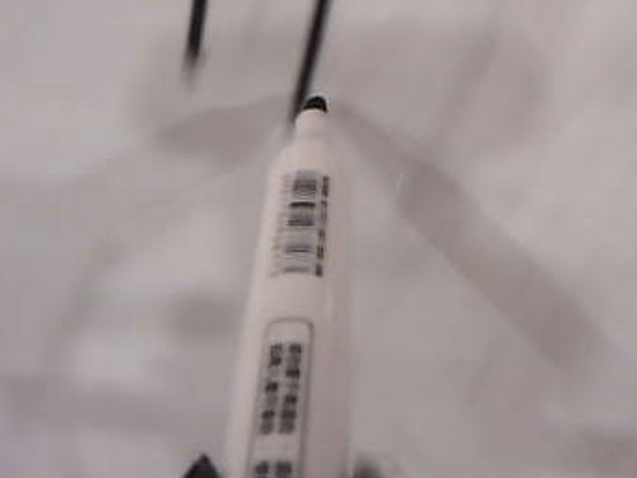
Can you tell if the spot at x=548, y=344 is more than 5 inches away from the camera? Return a boolean. Answer: True
Is the spot at x=574, y=292 more than 20 inches from where the picture was taken? Return a boolean. Answer: False
How far does the spot at x=636, y=111 lie from the point of view of this shot? (Unit: inches) Answer: About 6.3 inches
